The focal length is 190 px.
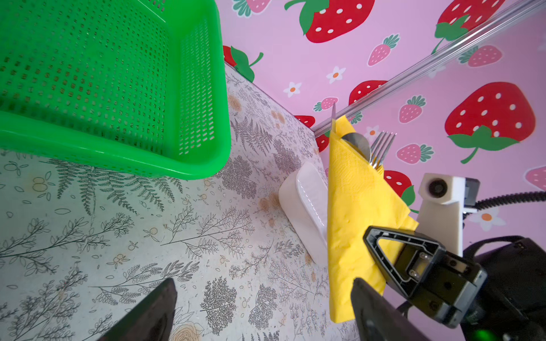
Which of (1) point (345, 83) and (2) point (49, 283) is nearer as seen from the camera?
(2) point (49, 283)

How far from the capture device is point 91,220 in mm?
197

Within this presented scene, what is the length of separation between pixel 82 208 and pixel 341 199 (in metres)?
0.264

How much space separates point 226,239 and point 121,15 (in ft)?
1.228

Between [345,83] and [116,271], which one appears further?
[345,83]

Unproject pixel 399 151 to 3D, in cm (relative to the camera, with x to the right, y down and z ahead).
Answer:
(46.7, -9.0, 66.6)

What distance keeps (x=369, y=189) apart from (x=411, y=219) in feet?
0.232

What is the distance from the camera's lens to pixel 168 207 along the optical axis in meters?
0.260

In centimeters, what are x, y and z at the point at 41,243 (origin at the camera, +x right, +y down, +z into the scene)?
(-19.6, 5.2, 16.7)

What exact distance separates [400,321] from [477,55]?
0.866m

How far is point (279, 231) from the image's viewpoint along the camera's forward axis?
1.379 ft

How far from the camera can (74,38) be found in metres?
0.239

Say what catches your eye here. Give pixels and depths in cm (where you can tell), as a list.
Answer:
- green perforated basket (118, 88): 26.0 cm
- fork (381, 144): 19.5 cm
- white oblong dish (307, 200)
- spoon bowl (357, 144): 19.4 cm

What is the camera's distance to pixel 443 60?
2.018 feet

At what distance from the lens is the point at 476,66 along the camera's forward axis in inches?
22.42

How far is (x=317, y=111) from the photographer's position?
787mm

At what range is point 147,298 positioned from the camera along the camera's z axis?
78mm

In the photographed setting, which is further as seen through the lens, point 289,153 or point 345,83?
point 345,83
